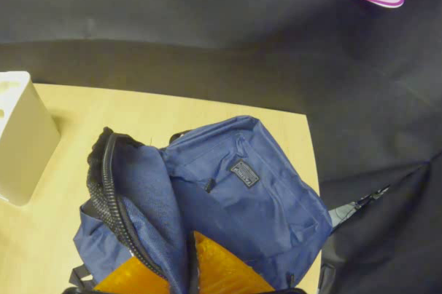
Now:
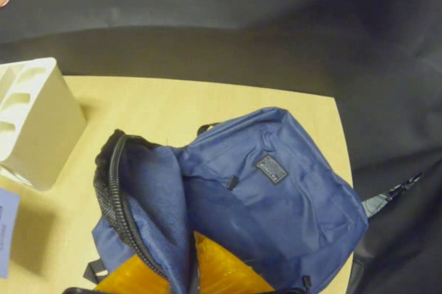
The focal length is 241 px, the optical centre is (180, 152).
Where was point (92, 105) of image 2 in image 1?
[65, 117]
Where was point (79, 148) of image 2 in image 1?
[53, 161]
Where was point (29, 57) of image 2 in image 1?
[3, 67]
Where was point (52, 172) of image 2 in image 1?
[28, 186]
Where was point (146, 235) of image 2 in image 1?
on the gripper
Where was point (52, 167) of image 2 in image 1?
[27, 181]
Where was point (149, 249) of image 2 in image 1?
on the gripper
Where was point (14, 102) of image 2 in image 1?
out of view
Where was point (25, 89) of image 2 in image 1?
out of view
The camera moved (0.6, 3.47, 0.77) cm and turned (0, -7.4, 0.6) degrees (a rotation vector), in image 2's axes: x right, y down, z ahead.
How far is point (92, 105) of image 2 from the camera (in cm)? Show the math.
Same point in image 1: (65, 117)
Lens distortion: too large to triangulate
Depth ≈ 51.9 cm
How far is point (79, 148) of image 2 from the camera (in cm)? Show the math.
Same point in image 1: (53, 161)
Lens distortion: too large to triangulate
Depth ≈ 46.1 cm
